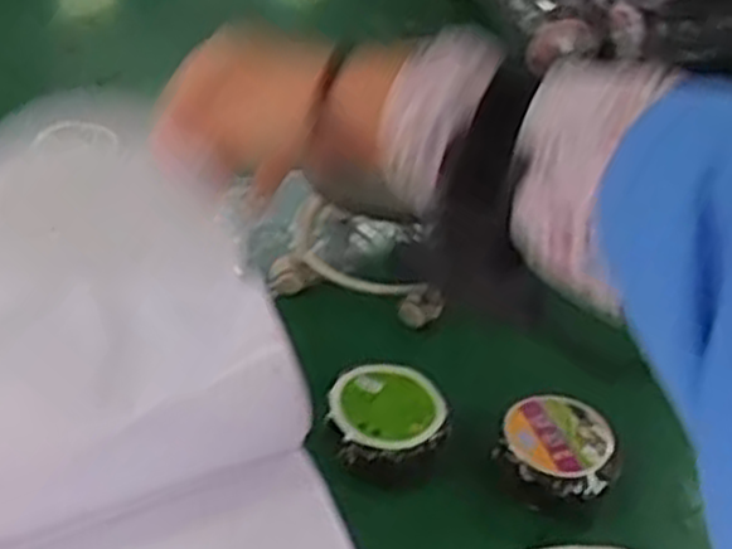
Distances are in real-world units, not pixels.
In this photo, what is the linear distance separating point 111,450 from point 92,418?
0.72 inches

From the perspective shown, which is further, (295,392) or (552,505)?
(552,505)

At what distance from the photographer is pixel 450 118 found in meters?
0.416

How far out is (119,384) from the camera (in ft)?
1.652

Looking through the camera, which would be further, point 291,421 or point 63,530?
point 291,421

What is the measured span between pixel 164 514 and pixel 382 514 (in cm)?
96.8

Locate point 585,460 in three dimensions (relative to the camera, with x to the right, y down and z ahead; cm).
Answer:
(30.6, 26.0, 143.0)

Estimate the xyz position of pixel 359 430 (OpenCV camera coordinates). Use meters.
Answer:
(-0.009, 0.220, 1.432)

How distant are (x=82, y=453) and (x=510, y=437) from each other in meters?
1.012

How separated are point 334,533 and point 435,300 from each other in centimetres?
111.0

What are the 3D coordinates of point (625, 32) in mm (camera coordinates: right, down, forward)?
(693, -649, 2743)

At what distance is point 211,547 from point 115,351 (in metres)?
0.108

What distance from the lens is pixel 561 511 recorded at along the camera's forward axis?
4.777 feet

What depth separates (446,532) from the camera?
4.660 feet

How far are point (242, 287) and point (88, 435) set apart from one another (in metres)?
0.105

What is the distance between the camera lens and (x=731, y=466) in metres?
0.305

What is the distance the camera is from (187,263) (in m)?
0.513

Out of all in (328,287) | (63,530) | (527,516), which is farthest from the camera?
(328,287)

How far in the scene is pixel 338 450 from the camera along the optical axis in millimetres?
1429

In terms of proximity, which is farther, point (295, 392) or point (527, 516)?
point (527, 516)

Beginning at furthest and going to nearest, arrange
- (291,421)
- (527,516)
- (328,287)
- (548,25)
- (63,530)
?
(548,25)
(328,287)
(527,516)
(291,421)
(63,530)

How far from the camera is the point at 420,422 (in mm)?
1446

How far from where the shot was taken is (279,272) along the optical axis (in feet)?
5.799
